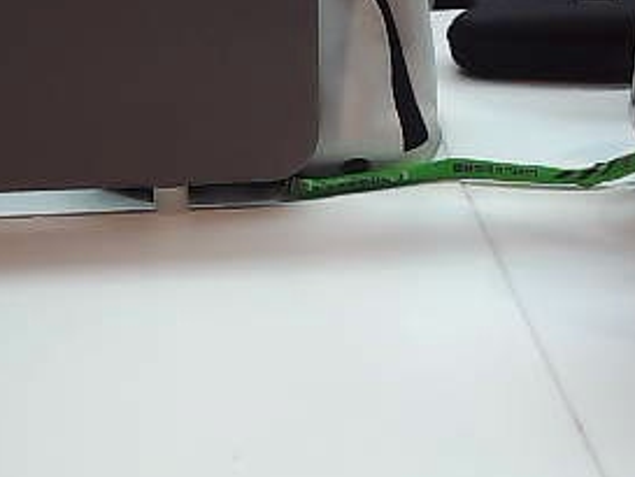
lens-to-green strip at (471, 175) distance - 30.1 inches
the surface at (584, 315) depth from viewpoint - 21.9 inches
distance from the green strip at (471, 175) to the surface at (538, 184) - 1.8 inches
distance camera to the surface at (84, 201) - 29.4 inches
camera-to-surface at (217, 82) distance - 27.3 inches
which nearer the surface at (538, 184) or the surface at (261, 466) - the surface at (261, 466)
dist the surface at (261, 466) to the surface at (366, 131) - 15.0 inches
